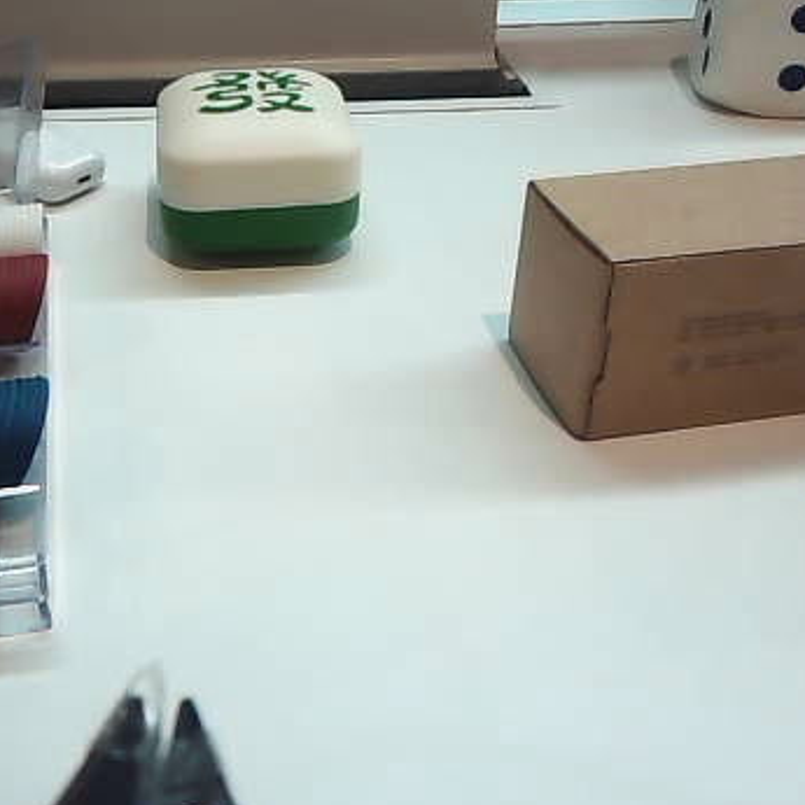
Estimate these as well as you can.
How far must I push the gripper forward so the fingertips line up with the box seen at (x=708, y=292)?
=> Roughly 231 millimeters
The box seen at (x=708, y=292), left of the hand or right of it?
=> Right
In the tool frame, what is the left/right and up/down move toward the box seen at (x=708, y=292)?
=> Right: 147 millimeters and down: 75 millimeters
